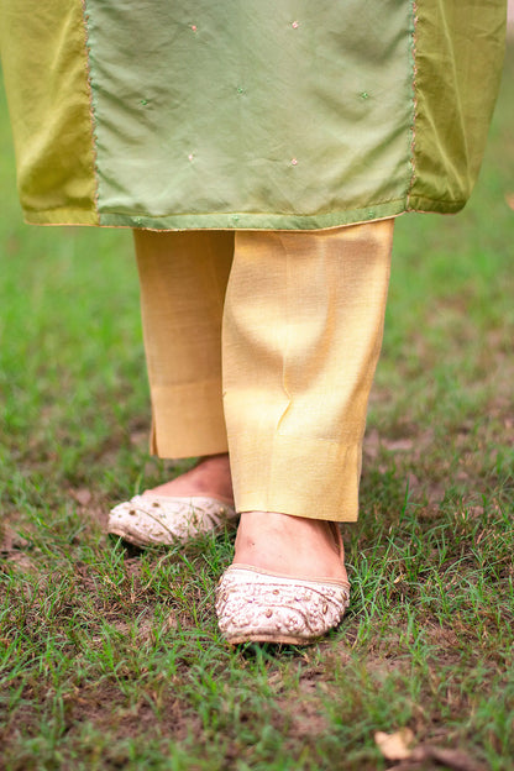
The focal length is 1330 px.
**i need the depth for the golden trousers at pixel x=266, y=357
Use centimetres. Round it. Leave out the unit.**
93

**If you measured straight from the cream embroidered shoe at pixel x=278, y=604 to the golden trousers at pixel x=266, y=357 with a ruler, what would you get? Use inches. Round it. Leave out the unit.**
7

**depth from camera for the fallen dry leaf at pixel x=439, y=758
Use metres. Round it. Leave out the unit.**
0.78

